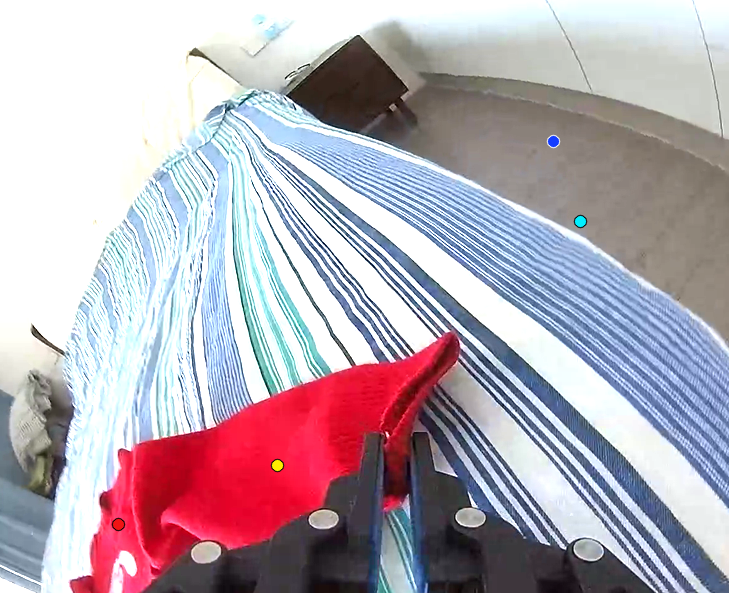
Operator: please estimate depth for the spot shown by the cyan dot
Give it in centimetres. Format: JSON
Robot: {"value_cm": 69.7}
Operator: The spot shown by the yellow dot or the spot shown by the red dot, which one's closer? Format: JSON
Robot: {"value": "spot shown by the yellow dot"}
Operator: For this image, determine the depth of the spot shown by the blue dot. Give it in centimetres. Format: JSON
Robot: {"value_cm": 87.8}
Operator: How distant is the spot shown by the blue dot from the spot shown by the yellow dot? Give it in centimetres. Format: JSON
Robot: {"value_cm": 102.2}
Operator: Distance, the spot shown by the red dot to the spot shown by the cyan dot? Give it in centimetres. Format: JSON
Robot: {"value_cm": 95.2}
